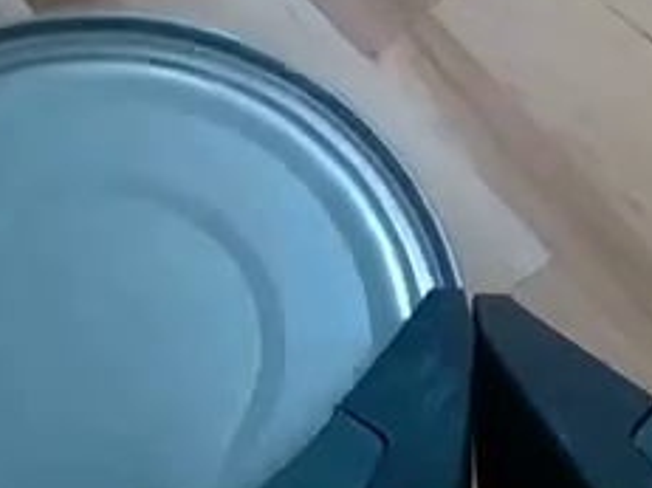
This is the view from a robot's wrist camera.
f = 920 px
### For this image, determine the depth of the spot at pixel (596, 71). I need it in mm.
134

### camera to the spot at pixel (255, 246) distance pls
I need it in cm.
13.8

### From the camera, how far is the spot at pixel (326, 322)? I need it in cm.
13.4

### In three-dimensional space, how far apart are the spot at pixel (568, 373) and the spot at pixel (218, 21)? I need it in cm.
10.1

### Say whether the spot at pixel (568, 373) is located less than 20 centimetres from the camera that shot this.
Yes

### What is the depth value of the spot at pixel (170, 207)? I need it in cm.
14.2

